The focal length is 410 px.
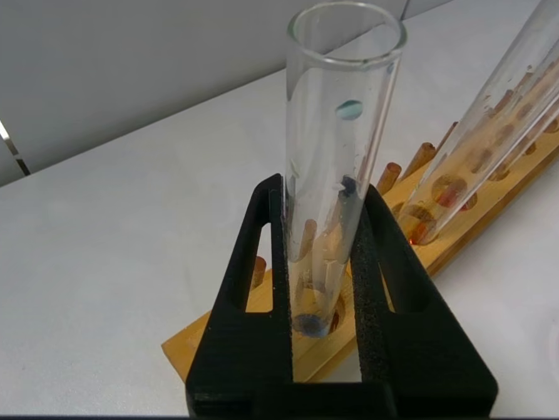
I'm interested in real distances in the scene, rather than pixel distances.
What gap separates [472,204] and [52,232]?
0.787ft

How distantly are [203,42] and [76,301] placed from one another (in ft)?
0.659

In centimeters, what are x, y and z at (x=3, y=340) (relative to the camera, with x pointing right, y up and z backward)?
(-14.6, -6.9, -21.2)

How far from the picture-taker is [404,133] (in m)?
0.338

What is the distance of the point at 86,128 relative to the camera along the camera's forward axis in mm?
288

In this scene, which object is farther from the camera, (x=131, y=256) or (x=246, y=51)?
(x=246, y=51)

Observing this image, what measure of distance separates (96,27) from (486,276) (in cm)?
29.4

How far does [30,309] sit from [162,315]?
0.236 feet

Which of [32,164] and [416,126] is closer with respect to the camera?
[32,164]

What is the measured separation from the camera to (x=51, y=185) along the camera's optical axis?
0.271 meters

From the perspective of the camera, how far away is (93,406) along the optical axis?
19.9 cm

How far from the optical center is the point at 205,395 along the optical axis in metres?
0.067

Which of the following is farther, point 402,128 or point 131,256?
point 402,128

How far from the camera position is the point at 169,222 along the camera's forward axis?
264 millimetres

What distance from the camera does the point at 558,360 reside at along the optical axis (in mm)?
236

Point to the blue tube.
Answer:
(342, 72)

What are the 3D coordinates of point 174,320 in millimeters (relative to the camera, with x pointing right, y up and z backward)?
(-59, -62, -228)

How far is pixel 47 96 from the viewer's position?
0.253m
